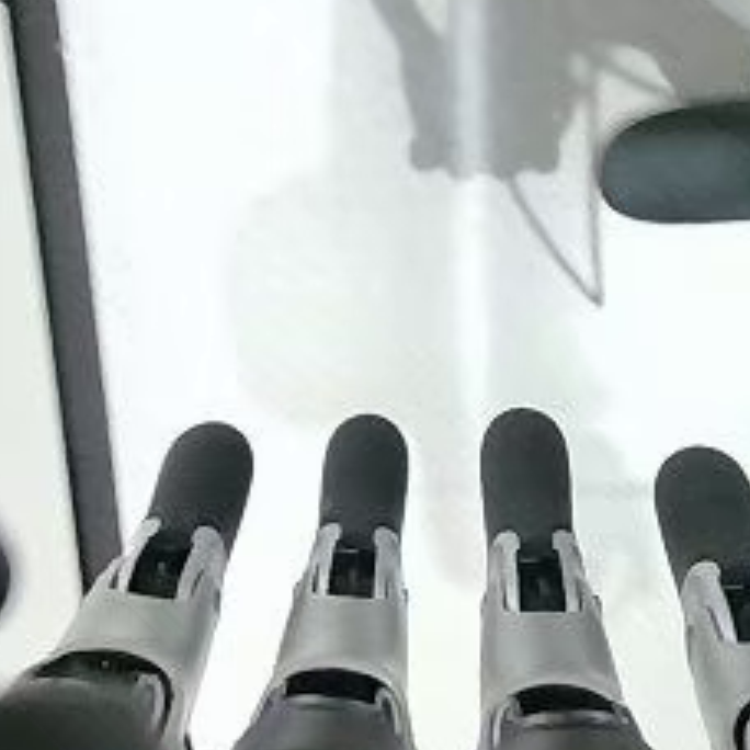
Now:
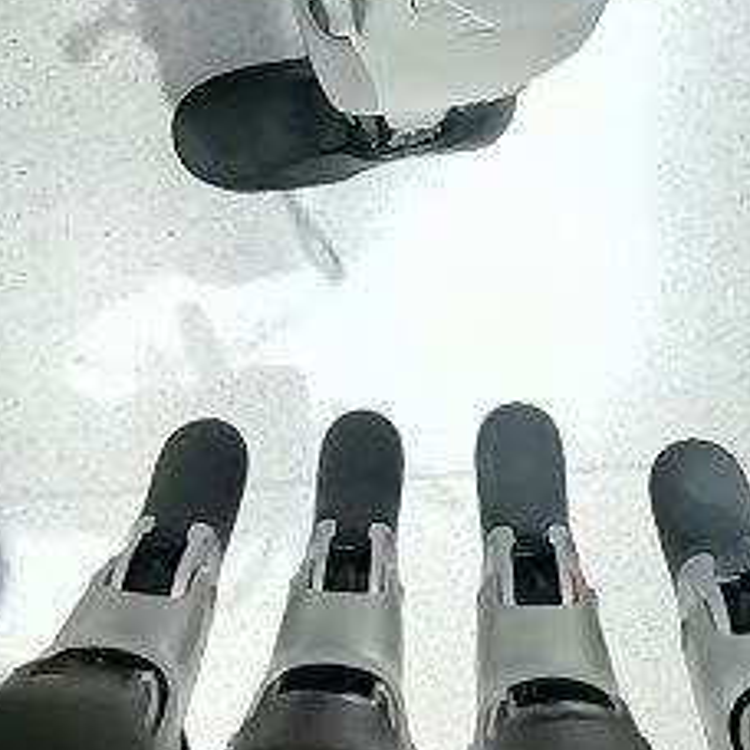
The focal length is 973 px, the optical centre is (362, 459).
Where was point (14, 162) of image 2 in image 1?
[202, 177]
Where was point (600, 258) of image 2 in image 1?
out of view
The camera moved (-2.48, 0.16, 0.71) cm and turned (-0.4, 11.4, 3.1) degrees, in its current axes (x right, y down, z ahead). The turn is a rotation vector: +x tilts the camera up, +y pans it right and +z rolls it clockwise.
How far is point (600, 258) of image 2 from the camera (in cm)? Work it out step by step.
Same point in image 1: out of view, so can't triangulate
Estimated depth ≈ 57.5 cm
